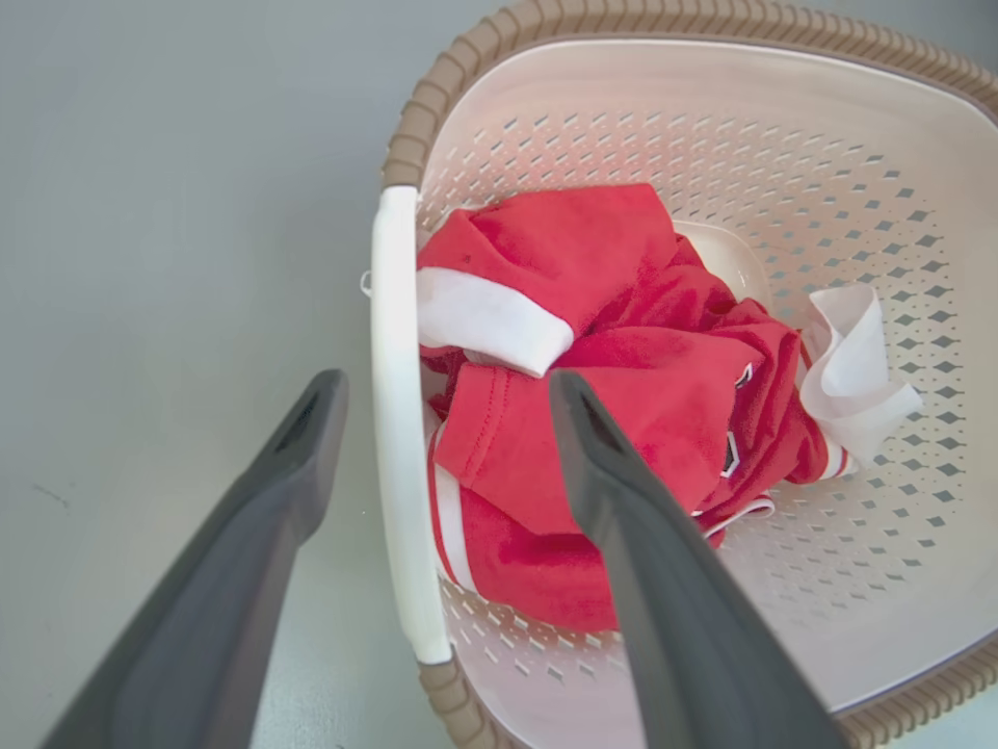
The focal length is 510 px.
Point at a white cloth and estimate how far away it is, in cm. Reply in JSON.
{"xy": [855, 364], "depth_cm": 23.6}
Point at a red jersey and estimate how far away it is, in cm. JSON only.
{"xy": [651, 395], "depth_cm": 15.6}
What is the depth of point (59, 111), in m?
0.211
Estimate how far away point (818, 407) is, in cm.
22.8
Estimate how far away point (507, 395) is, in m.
0.142
